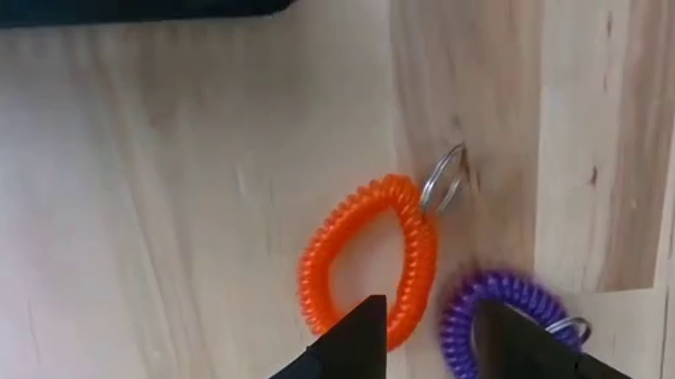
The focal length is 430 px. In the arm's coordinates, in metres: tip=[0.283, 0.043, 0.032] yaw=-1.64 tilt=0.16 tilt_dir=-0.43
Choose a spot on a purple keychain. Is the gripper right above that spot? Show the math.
Purple keychain: pixel (460, 331)
Spot straight below the gripper: (428, 290)
Gap right in the picture ~ 0.011 m
Gap up in the picture ~ -0.016 m
Picture right, in the arm's axes = (cos(yaw), sin(yaw)) = (cos(-1.64), sin(-1.64)) = (-0.069, -0.998)
Picture up, in the arm's axes = (-sin(yaw), cos(yaw)) = (0.998, -0.069)
Move = gap right * picture right + gap up * picture up = 0.011 * (-0.069, -0.998) + (-0.016) * (0.998, -0.069) = (-0.017, -0.010) m
Target = tip + move = (0.283, 0.043) + (-0.017, -0.010) = (0.266, 0.033) m
Length of the move = sqrt((-0.017)**2 + (-0.010)**2) = 0.01972 m
Lined up (within 0.02 m)? 0.01972 < 0.02, so yes
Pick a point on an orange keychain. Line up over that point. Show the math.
Orange keychain: pixel (367, 258)
Spot straight below the gripper: (428, 290)
Gap right in the picture ~ -0.019 m
Gap up in the picture ~ 0.008 m
Picture right, in the arm's axes = (cos(yaw), sin(yaw)) = (cos(-1.64), sin(-1.64)) = (-0.069, -0.998)
Picture up, in the arm's axes = (-sin(yaw), cos(yaw)) = (0.998, -0.069)
Move = gap right * picture right + gap up * picture up = -0.019 * (-0.069, -0.998) + 0.008 * (0.998, -0.069) = (0.009, 0.018) m
Target = tip + move = (0.283, 0.043) + (0.009, 0.018) = (0.292, 0.061) m
Length of the move = sqrt(0.009**2 + 0.018**2) = 0.02012 m
Lined up already (within 0.02 m)? 0.02012 >= 0.02, so no
